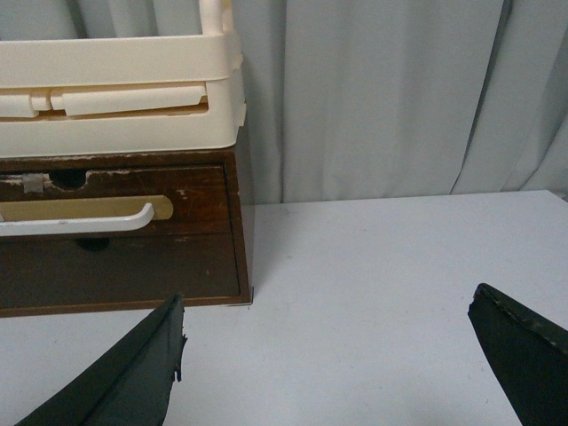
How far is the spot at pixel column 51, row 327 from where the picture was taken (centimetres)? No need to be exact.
43 centimetres
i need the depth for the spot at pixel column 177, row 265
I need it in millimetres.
430 millimetres
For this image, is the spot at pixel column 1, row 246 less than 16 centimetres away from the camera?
No
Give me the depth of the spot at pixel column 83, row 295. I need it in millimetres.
442 millimetres
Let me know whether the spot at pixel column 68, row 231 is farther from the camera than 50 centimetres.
No
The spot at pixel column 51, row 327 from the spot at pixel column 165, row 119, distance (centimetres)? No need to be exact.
31 centimetres
